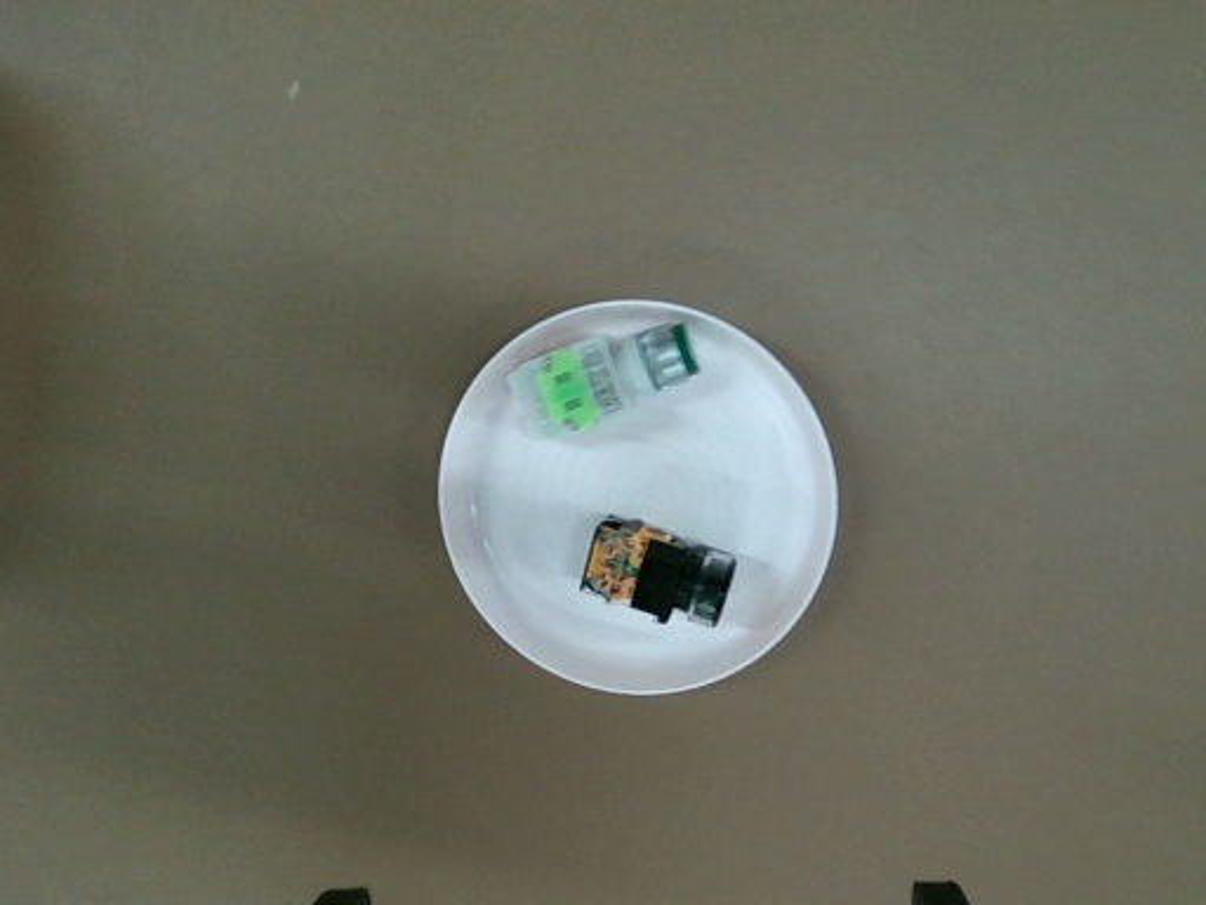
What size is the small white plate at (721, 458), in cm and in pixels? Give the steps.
Physical size ~ 18.3 cm
Edge pixels: (497, 355), (778, 637)
Size in pixels = sqrt((778 - 497)**2 + (637 - 355)**2) = 398 px
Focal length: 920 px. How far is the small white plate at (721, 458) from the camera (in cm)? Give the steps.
Distance from the camera = focal length * physical size / size in pixels = 920 * 18.3 / 398 = 42.3 cm
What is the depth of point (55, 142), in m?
0.411
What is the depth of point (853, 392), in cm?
41.5
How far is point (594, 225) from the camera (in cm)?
40.4
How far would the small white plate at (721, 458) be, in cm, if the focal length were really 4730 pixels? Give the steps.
Distance from the camera = focal length * physical size / size in pixels = 4730 * 18.3 / 398 = 217.5 cm
